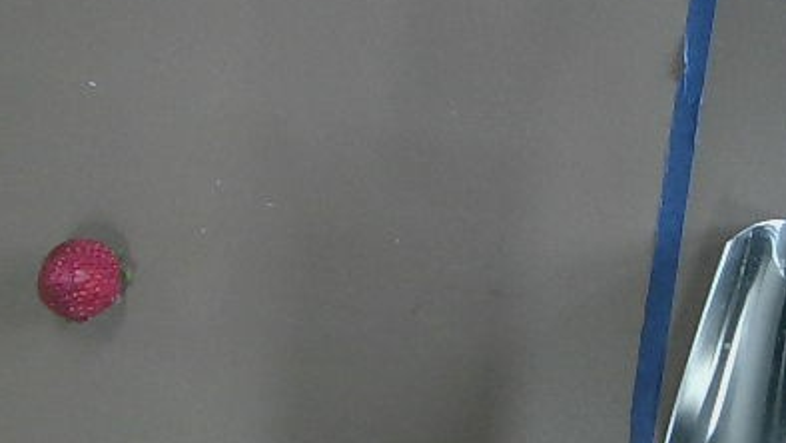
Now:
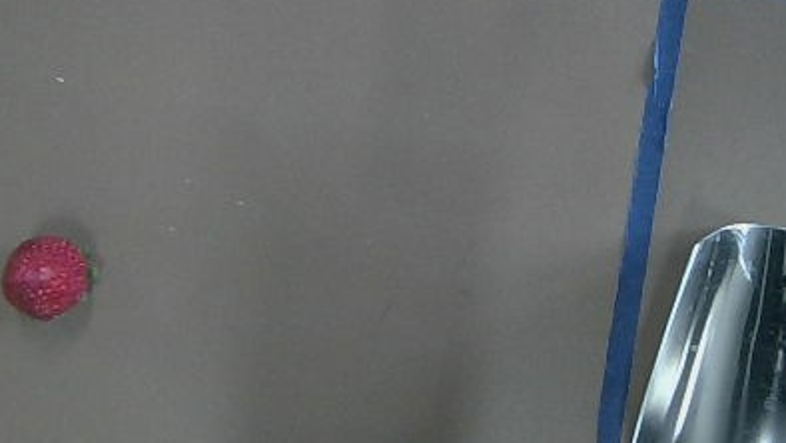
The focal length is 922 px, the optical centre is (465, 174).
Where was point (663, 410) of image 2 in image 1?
[696, 408]
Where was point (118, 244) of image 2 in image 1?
[151, 245]
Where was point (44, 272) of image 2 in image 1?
[79, 274]
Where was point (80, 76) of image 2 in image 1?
[112, 80]
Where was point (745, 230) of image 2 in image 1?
[778, 226]
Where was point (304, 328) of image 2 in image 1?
[335, 328]
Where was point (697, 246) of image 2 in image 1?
[729, 243]
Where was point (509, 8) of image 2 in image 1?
[537, 6]
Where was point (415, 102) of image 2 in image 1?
[443, 101]
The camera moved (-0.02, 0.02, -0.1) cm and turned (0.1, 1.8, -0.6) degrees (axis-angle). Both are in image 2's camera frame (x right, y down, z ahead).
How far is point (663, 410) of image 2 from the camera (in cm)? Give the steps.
In image 1: (696, 408)
Lens distortion: small
With the camera's turn undone = (696, 408) rotated by (-0.1, -1.8, 0.6) degrees = (663, 410)
Parallax in x = 663 - 663 = 0 px, too small to triangulate
Depth ≈ 33.8 cm
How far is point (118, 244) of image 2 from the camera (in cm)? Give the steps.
In image 1: (151, 245)
Lens distortion: small
With the camera's turn undone = (151, 245) rotated by (-0.1, -1.8, 0.6) degrees = (118, 244)
Parallax in x = 118 - 118 = 0 px, too small to triangulate
Depth ≈ 37.0 cm
